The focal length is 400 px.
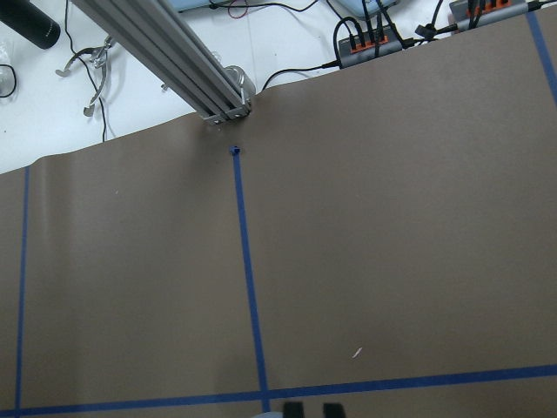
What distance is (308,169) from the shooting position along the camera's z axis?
21.01 inches

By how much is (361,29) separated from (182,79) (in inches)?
11.97

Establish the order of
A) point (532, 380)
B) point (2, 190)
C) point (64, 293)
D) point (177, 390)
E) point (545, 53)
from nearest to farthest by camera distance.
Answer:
point (532, 380) → point (545, 53) → point (177, 390) → point (64, 293) → point (2, 190)

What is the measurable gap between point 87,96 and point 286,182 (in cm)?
54.7

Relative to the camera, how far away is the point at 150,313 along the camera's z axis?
1.848 ft

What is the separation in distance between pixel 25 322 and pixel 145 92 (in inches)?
17.98

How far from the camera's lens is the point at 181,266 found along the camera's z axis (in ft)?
1.851

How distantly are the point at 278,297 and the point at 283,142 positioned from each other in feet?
0.684

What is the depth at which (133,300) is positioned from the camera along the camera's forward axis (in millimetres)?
577

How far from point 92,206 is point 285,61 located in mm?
401

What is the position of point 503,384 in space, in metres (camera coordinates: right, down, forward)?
(0.228, 0.180, 0.408)

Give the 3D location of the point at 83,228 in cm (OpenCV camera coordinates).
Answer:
(-31.1, 3.3, 63.8)

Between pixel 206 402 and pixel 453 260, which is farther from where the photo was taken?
pixel 206 402

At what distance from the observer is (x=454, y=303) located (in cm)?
44.0

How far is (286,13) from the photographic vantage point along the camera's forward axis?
718 millimetres

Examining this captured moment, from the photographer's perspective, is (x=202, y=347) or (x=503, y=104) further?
(x=202, y=347)

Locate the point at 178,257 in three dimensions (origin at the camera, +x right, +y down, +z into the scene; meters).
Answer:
(-0.142, 0.070, 0.569)

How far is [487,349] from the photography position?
0.420m

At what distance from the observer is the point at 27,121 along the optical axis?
0.885m

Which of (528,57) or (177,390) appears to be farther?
(177,390)

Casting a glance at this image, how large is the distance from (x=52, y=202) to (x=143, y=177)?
0.180m

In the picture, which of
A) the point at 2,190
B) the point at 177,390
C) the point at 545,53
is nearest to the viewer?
the point at 545,53

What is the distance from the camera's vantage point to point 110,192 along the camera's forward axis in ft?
2.084
